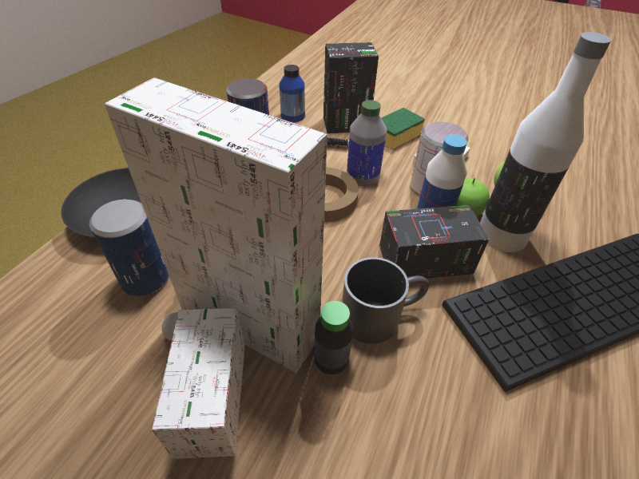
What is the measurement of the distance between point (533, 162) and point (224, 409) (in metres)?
0.461

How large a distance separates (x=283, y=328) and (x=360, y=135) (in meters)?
0.367

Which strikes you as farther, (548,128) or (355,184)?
(355,184)

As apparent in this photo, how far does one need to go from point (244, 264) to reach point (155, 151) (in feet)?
0.413

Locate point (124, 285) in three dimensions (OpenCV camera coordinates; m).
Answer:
(-0.257, 0.060, 0.553)

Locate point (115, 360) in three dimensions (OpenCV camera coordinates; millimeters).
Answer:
(-245, 145, 505)

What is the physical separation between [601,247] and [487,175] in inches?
8.81

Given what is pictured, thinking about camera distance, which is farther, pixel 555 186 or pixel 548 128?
pixel 555 186

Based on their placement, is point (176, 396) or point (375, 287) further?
point (375, 287)

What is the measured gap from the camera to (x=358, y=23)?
51.03 inches

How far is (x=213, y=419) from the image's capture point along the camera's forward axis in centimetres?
37.9

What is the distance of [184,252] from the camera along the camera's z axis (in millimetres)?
444

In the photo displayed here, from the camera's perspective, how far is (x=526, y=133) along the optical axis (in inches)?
20.61

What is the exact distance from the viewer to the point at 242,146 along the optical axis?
0.999 feet

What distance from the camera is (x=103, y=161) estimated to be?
2.215 metres

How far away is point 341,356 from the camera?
0.470 metres

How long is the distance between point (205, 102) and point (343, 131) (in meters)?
0.543

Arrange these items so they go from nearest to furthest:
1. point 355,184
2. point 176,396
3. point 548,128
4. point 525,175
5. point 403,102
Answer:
point 176,396, point 548,128, point 525,175, point 355,184, point 403,102

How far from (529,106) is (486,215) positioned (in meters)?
0.471

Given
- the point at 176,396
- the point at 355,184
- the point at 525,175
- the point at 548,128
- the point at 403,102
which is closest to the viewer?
the point at 176,396

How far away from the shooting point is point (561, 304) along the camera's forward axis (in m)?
0.557

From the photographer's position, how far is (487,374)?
0.501 m

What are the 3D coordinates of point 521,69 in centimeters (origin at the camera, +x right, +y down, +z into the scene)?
(52.3, -44.0, 108.9)
